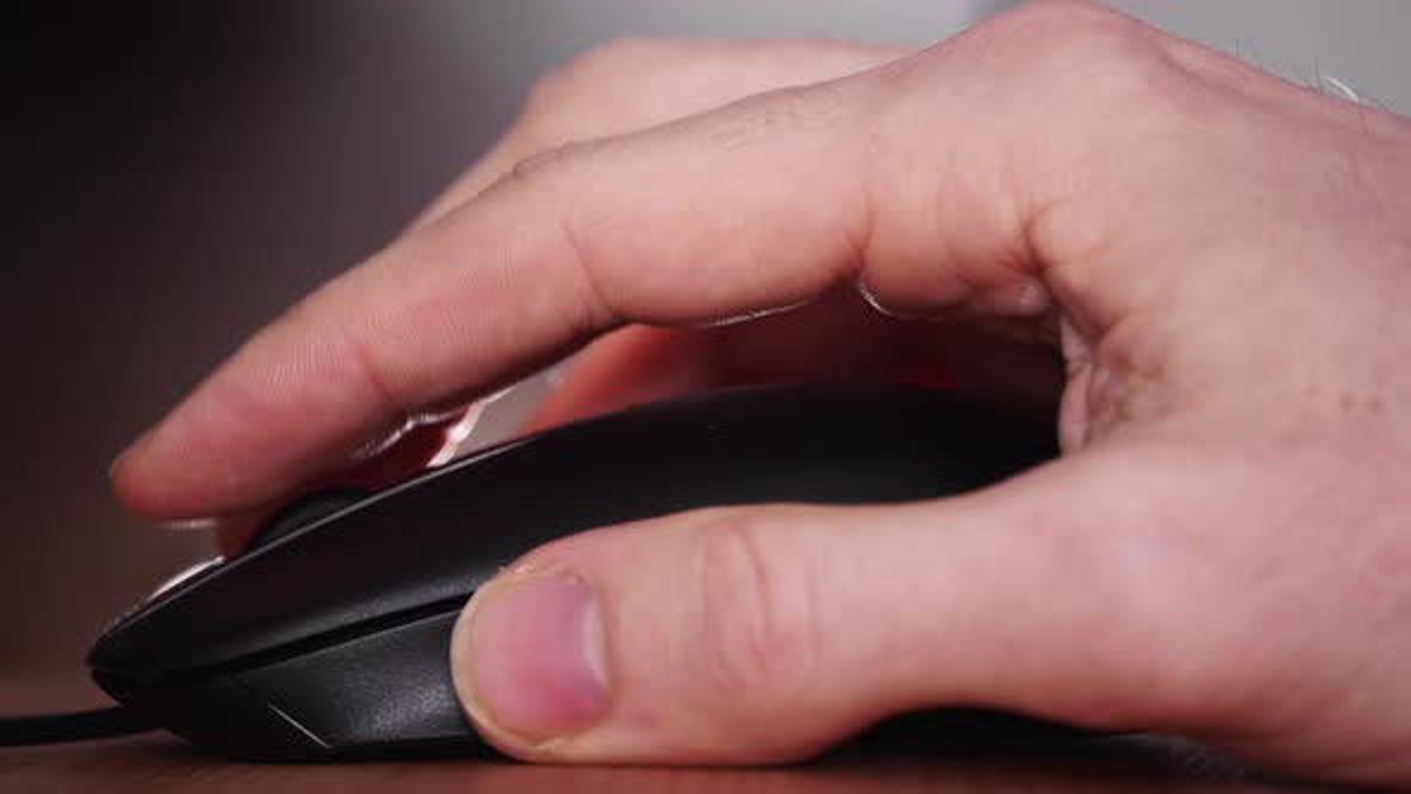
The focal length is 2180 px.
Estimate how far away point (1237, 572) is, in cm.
20.2
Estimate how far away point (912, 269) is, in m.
0.255
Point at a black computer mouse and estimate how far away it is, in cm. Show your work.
Position in the image: (477, 515)
Opposite edges: (118, 694), (1051, 429)
Span in the image = √((1051 − 118)² + (694 − 429)²) = 970 px
Physical span ≈ 10.8 cm
Distance from the camera = focal length × physical span ÷ span in the image = 2180 × 10.8 ÷ 970 = 24.3 cm
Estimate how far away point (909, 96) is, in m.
0.249
